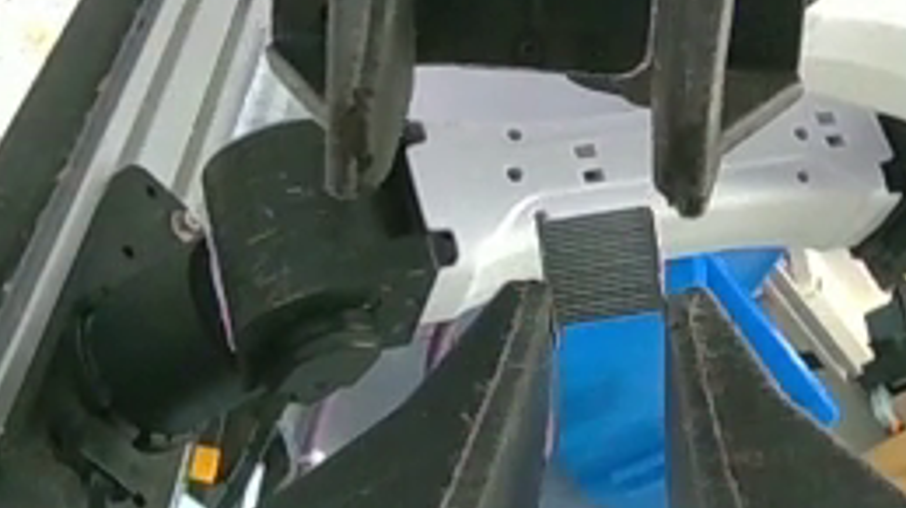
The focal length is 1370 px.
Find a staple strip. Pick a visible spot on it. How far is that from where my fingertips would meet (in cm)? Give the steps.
Where the fingertips would meet: at (596, 300), depth ≈ 14.9 cm
Staple strip: at (606, 261), depth ≈ 15.3 cm
Ahead = object depth - fingertip depth = 15.3 - 14.9 = 0.4 cm
Right of the fingertips ≈ 0.1 cm
Down from the fingertips ≈ -0.4 cm
Distance = sqrt(ahead^2 + right^2 + down^2) = sqrt(0.4^2 + 0.1^2 + (-0.4)^2) = 0.6 cm
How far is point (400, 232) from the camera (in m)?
0.467
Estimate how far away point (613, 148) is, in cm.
50.6
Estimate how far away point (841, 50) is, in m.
0.429
